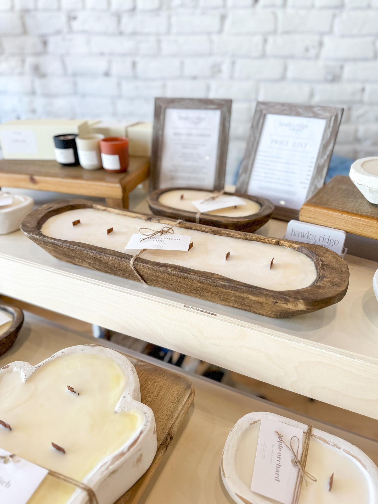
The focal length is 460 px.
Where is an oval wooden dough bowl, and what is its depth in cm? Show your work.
Location: (192, 277)
Endpoints: (21, 227), (343, 295)
Size in the image = √((343 − 21)² + (295 − 227)²) = 329 px
Actual size ≈ 44.3 cm
Depth = focal length × actual size ÷ size in the image = 460 × 44.3 ÷ 329 = 61.9 cm
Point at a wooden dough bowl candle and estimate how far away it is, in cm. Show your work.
Location: (195, 265)
Endpoints: (23, 222), (343, 290)
Size in the image = √((343 − 23)² + (290 − 222)²) = 327 px
Actual size ≈ 46.3 cm
Depth = focal length × actual size ÷ size in the image = 460 × 46.3 ÷ 327 = 65.1 cm
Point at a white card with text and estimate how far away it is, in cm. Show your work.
Location: (159, 242)
Endpoints: (127, 243), (190, 242)
Size in the image = √((190 − 127)² + (243 − 242)²) = 63 px
Actual size ≈ 9.2 cm
Depth = focal length × actual size ÷ size in the image = 460 × 9.2 ÷ 63 = 67.2 cm
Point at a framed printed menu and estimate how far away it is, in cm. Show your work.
Location: (288, 154)
Endpoints: (274, 215), (310, 106)
Size in the image = √((310 − 274)² + (215 − 106)²) = 115 px
Actual size ≈ 21.5 cm
Depth = focal length × actual size ÷ size in the image = 460 × 21.5 ÷ 115 = 86.0 cm
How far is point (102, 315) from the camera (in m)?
0.708
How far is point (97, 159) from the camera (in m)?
0.930
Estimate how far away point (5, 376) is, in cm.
61.0
